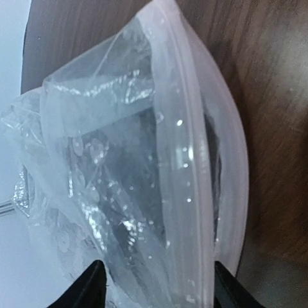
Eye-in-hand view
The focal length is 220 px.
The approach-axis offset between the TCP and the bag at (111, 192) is 7.1 centimeters.
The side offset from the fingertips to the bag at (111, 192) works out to 3.4 centimeters left.
